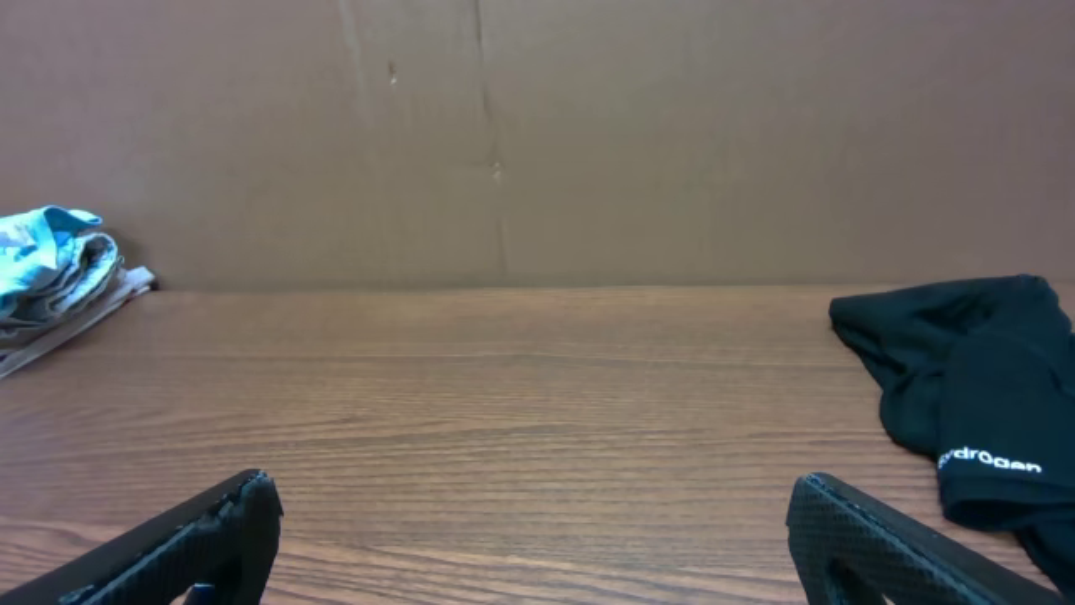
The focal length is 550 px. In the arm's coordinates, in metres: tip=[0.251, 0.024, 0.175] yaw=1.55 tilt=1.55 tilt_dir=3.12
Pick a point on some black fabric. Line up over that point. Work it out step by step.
Black fabric: at (961, 343)
Going straight down, the gripper lands: below the image
Gap right in the image ≈ 0.309 m
Gap up in the image ≈ 0.281 m
Image right, in the arm's axes = (cos(yaw), sin(yaw)) = (cos(1.55), sin(1.55)) = (0.021, 1.000)
Image up, in the arm's axes = (-sin(yaw), cos(yaw)) = (-1.000, 0.021)
Move = gap right × image right + gap up × image up = 0.309 × (0.021, 1.000) + 0.281 × (-1.000, 0.021) = (-0.275, 0.315) m
Goal = tip + move = (0.251, 0.024) + (-0.275, 0.315) = (-0.024, 0.339) m
Length of the move = √((-0.275)² + 0.315²) = 0.418 m
Lined up before the move (within 0.02 m)? 0.418 ≥ 0.02, so no
